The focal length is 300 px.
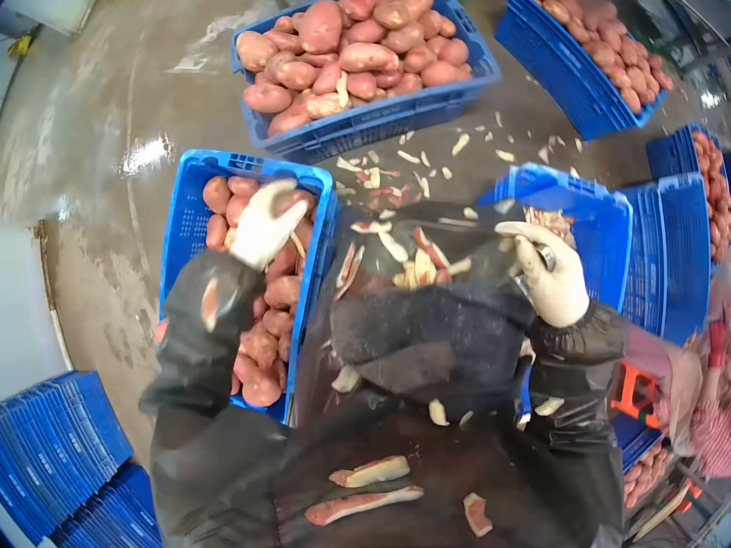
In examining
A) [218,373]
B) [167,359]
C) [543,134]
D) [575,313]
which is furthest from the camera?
[543,134]

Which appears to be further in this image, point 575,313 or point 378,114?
point 378,114

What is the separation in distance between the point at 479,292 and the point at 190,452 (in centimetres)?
39.8

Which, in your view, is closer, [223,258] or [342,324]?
[223,258]

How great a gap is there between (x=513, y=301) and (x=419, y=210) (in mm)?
206

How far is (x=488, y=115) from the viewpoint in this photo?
0.789 metres

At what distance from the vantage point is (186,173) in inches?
22.50

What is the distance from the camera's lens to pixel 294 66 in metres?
0.500

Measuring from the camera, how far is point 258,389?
0.569 meters

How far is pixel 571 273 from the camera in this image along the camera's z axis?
23.5 cm

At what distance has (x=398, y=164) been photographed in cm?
82.7

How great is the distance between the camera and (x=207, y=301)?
0.308 meters

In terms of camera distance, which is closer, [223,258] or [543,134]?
[223,258]

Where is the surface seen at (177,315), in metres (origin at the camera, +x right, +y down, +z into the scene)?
(-0.237, 0.054, 0.314)

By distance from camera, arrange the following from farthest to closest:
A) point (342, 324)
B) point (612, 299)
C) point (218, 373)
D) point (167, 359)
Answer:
1. point (612, 299)
2. point (342, 324)
3. point (218, 373)
4. point (167, 359)

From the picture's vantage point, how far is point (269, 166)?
0.546 meters

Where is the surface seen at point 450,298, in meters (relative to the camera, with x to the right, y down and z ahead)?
(0.126, 0.037, 0.422)

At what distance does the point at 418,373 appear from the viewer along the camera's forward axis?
0.416 m

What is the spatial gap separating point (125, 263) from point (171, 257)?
1.963 ft

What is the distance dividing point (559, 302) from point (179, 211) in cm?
75.4

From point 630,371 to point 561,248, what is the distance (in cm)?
104.8

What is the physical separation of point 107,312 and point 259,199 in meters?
1.278

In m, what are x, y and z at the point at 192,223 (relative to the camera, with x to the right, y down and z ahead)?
(-0.445, -0.127, 0.656)
